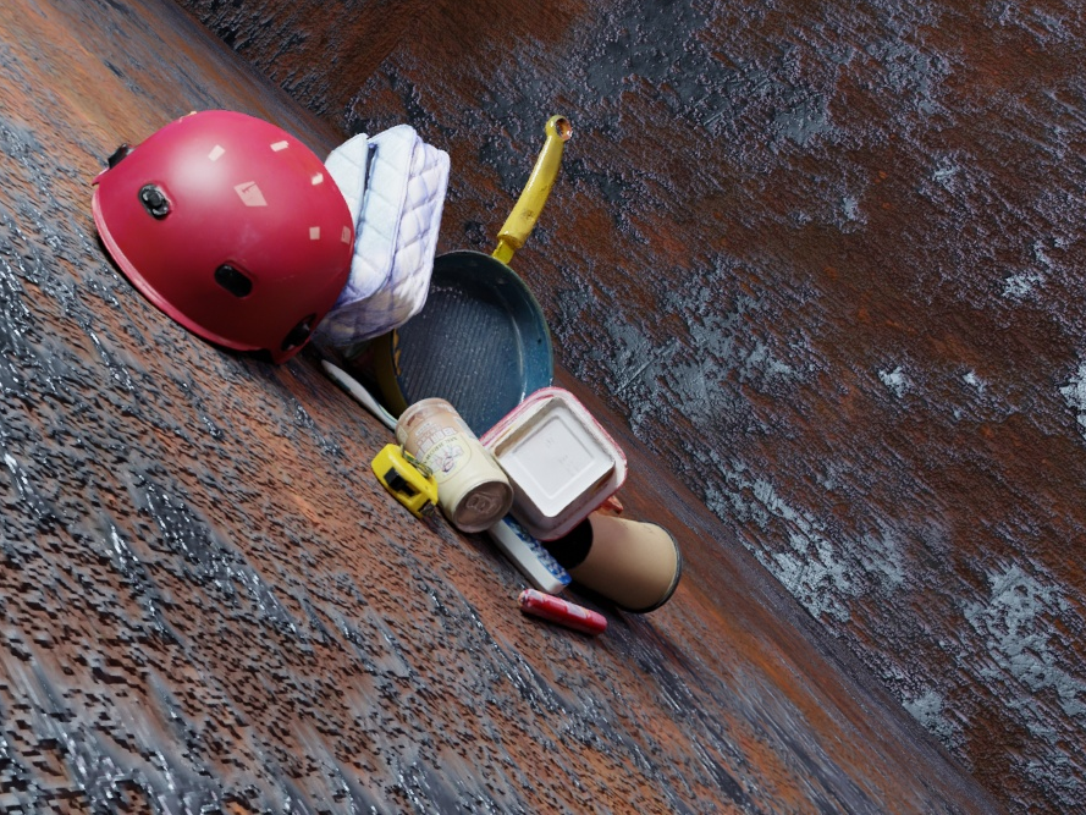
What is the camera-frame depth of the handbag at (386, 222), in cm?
102.2
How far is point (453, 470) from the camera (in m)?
0.904
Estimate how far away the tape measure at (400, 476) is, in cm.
86.2
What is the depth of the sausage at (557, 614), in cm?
90.2
